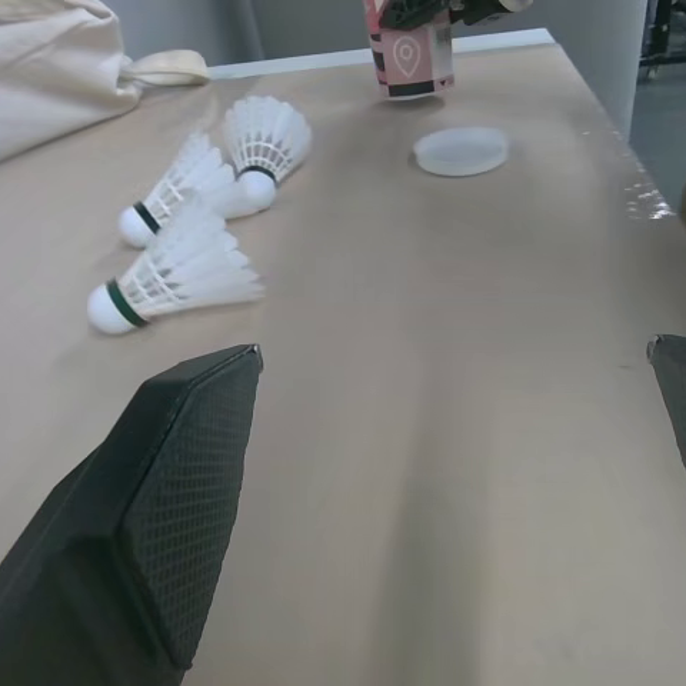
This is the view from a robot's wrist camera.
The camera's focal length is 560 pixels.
Is the pale round lid more or less of a hazard to an arm working on the right side of the view than to one on the left?
Answer:
More
Sweeping your eyes across this photo in one direction, from which side, right or left, should you start so that the pale round lid is seen before the shuttlecock?
Answer:
Right
